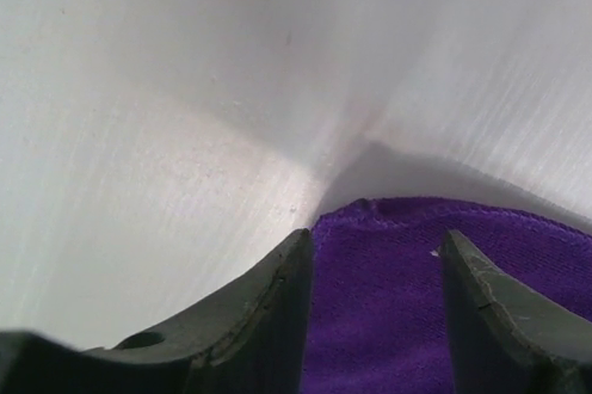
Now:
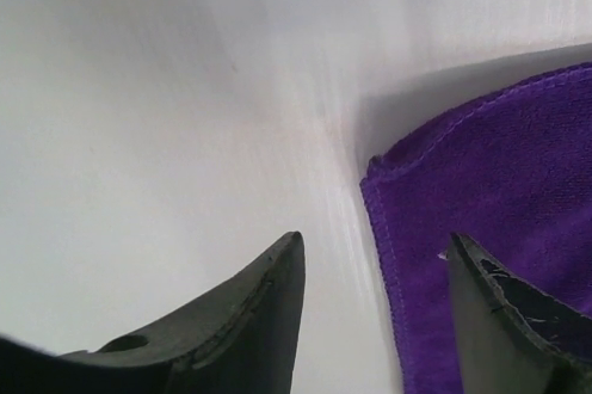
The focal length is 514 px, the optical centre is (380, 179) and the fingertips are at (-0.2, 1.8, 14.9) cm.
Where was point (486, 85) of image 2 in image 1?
[480, 195]
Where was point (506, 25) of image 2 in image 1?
[527, 159]
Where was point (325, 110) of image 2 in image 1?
[336, 132]
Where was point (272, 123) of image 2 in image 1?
[283, 114]
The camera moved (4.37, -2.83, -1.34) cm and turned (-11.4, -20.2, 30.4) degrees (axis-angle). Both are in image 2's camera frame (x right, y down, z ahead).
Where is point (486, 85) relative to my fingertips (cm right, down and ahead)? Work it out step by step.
In image 1: (480, 195)
Lens distortion: small
Corrected for the turn = (480, 195) rotated by (11.4, 20.2, -30.4) degrees = (651, -25)
Disparity in x = 651 - 486 = 165 px
Pixels from centre = 651 - 380 = 271 px
Depth = (focal length · move right - pixels from centre · move ahead) / disparity = (514 · 4.37 - 271 · (-1.34)) / 165 = (2246.18 - (-363.14)) / 165 = 2609.32 / 165 = 15.8 cm
Right of the camera = (x - centre x) · depth / focal length = (486 - 380) · 15.8 / 514 = 3.3 cm
Down from the camera = (y - centre y) · depth / focal length = (85 - 179) · 15.8 / 514 = -2.9 cm
From the fingertips = (right, down, depth) - fingertips = (3.3, -2.9, 15.8) - (-0.2, 1.8, 14.9) = (3.5, -4.7, 0.9) cm
Between the fingers? no
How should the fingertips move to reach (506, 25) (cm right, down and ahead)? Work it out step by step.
In image 1: (527, 159)
Lens distortion: small
Corrected for the turn = (527, 159) rotated by (11.4, 20.2, -30.4) degrees = (688, -100)
Disparity in x = 688 - 506 = 182 px
Pixels from centre = 688 - 380 = 308 px
Depth = (focal length · move right - pixels from centre · move ahead) / disparity = (514 · 4.37 - 308 · (-1.34)) / 182 = (2246.18 - (-412.72)) / 182 = 2658.9 / 182 = 14.6 cm
Right of the camera = (x - centre x) · depth / focal length = (506 - 380) · 14.6 / 514 = 3.6 cm
Down from the camera = (y - centre y) · depth / focal length = (25 - 179) · 14.6 / 514 = -4.4 cm
From the fingertips = (right, down, depth) - fingertips = (3.6, -4.4, 14.6) - (-0.2, 1.8, 14.9) = (3.8, -6.2, -0.3) cm
Between the fingers? no
